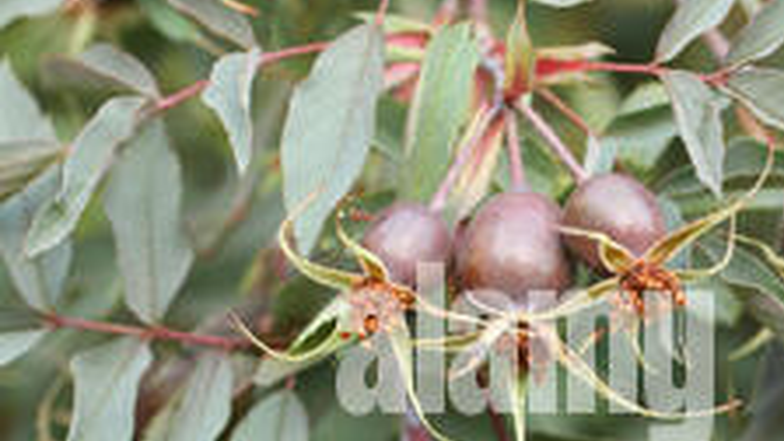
Measured from the camera, the red stem seen at (x=148, y=334) is 337 mm away.
The distance from the camera to point (x=782, y=404) is 348 mm.
The direct distance between point (x=782, y=404) and the red stem seen at (x=148, y=334) works out to 76 mm.
The vector from point (x=351, y=68) to point (x=488, y=309) has a length of 37 mm.
The photo places point (x=260, y=418) at a depth of 327 mm.
By my estimate, point (x=351, y=68) is 314 mm from the camera.
